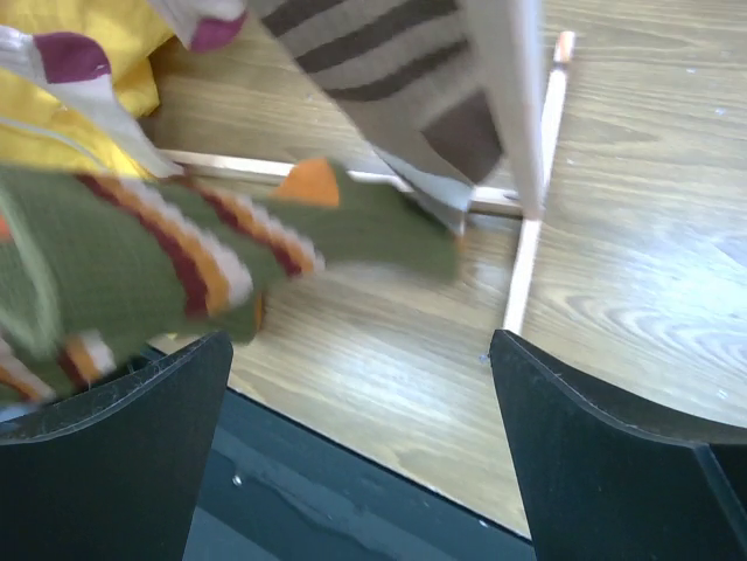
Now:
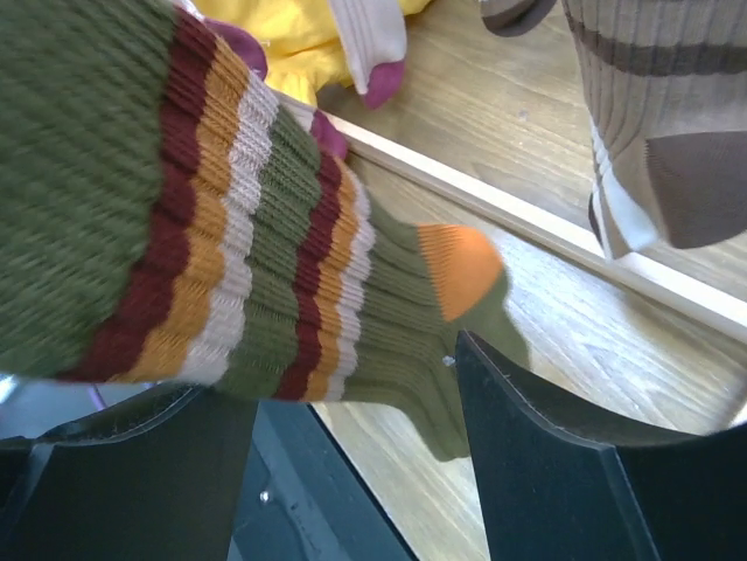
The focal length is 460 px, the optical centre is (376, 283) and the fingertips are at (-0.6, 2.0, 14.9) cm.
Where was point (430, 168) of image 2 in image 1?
[253, 168]
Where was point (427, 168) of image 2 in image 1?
[251, 168]
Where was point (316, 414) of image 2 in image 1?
[248, 397]
